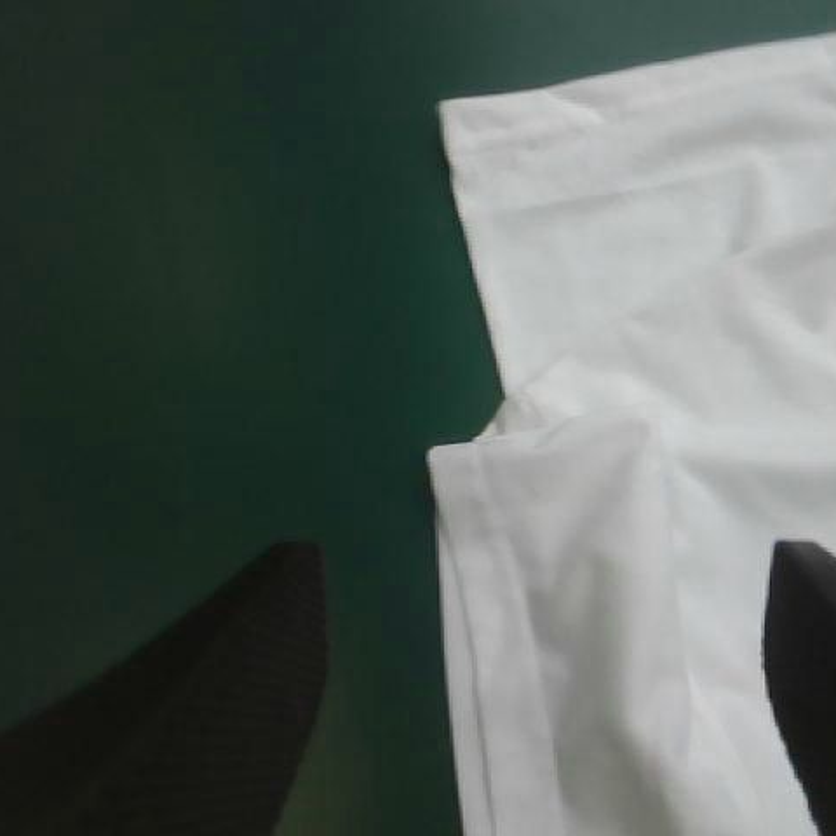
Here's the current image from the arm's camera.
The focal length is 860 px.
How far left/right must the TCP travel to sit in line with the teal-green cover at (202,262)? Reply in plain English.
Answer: My estimate is 14 cm left.
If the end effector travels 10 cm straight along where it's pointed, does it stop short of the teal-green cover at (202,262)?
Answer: Yes.
